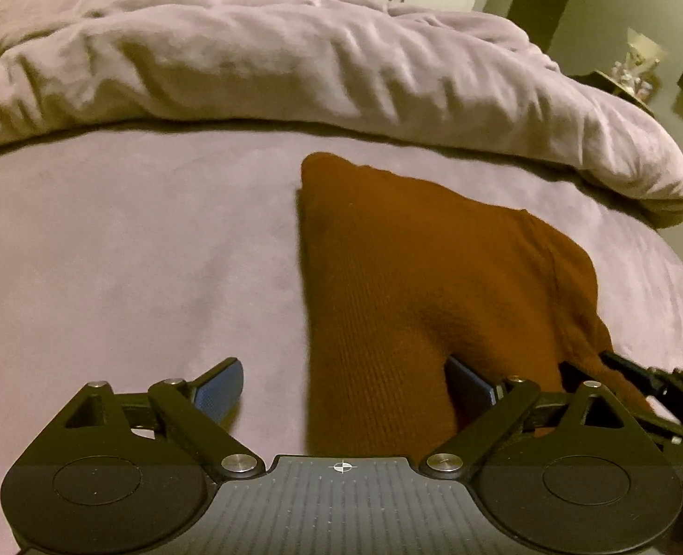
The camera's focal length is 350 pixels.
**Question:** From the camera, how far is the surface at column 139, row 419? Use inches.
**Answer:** The image puts the surface at column 139, row 419 at a depth of 3.2 inches.

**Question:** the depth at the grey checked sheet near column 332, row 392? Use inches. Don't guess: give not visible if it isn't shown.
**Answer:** not visible

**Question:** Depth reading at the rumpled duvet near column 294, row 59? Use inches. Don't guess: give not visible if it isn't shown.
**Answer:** The range from the camera to the rumpled duvet near column 294, row 59 is 11.4 inches.

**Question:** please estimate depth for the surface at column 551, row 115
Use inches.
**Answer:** The z-distance from the camera to the surface at column 551, row 115 is 13.3 inches.

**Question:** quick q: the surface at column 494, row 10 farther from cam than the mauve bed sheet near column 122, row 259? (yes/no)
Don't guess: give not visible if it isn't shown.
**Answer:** yes

